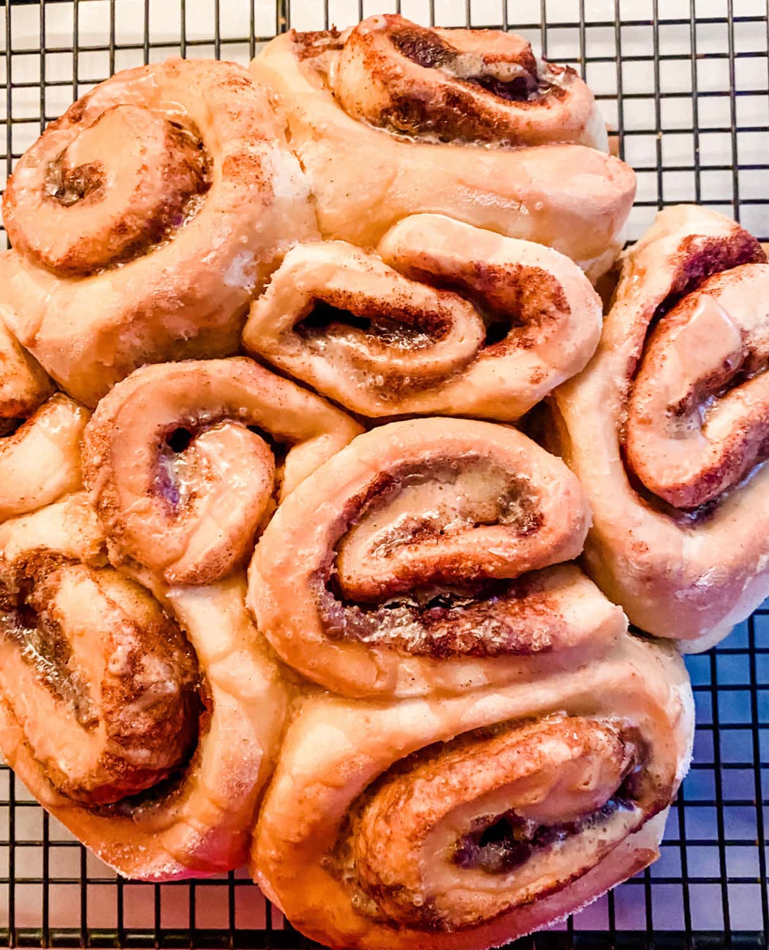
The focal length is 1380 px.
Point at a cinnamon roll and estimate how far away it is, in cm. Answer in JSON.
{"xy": [447, 137], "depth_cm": 34.5}
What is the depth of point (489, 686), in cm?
32.3
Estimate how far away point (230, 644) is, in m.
0.327
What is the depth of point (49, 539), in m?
0.338
